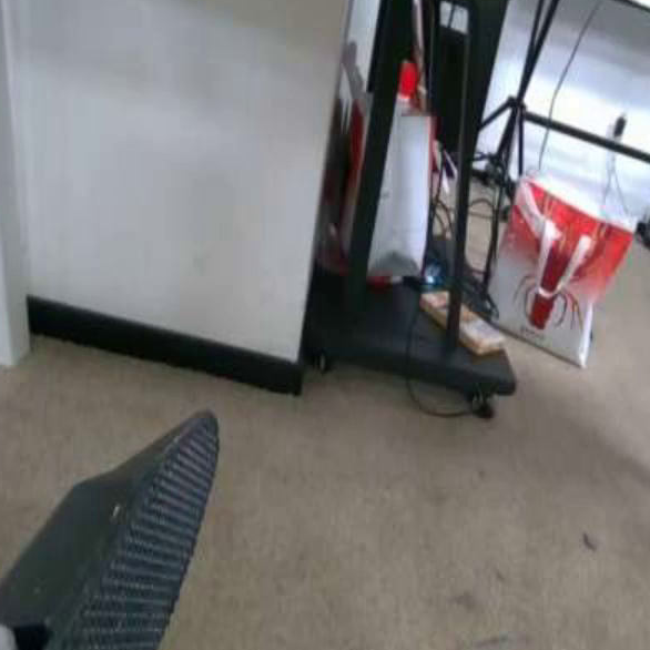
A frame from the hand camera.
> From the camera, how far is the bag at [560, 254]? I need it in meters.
1.27 metres
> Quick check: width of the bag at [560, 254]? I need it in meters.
0.26 metres
